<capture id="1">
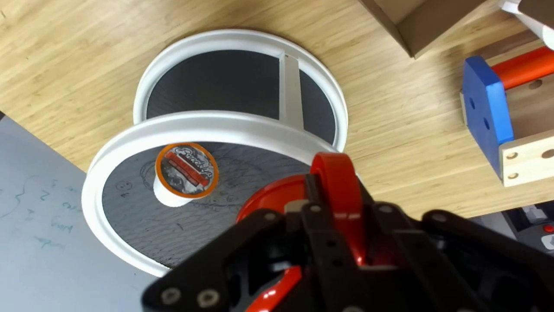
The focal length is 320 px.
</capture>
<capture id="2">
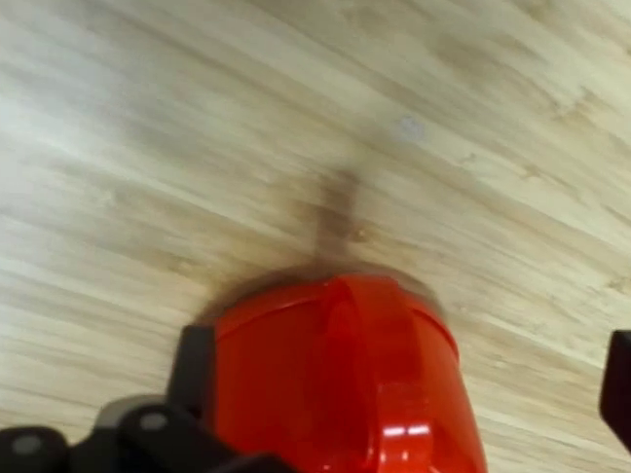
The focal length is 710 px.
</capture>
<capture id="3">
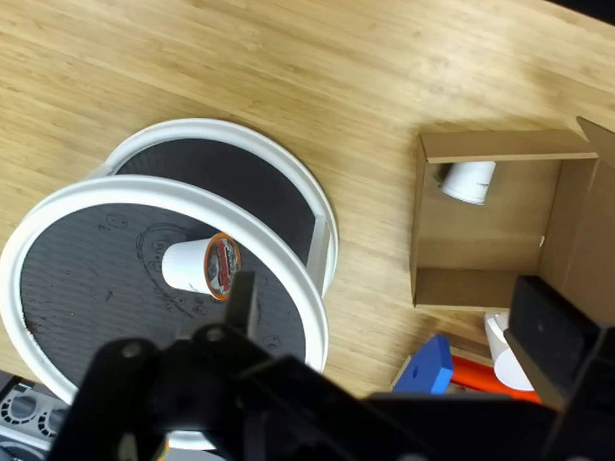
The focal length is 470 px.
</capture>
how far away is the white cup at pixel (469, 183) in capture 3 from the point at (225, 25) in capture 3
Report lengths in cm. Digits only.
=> 28.0
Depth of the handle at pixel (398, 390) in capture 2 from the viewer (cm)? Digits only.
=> 18.2
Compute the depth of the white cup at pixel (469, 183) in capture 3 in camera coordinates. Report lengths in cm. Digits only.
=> 45.2
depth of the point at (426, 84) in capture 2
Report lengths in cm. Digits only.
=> 20.4
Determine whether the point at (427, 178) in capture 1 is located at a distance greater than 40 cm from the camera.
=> yes
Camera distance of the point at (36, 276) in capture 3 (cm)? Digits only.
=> 41.2
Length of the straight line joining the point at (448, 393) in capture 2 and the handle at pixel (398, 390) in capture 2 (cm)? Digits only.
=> 6.1
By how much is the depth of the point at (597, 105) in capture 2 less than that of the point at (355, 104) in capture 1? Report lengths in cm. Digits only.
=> 22.3
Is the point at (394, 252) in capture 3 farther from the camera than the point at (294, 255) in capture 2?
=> yes
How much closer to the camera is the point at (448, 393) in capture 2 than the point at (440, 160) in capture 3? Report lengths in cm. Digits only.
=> 18.2
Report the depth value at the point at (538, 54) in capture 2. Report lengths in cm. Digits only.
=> 20.3
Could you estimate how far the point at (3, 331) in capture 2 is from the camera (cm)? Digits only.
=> 24.4
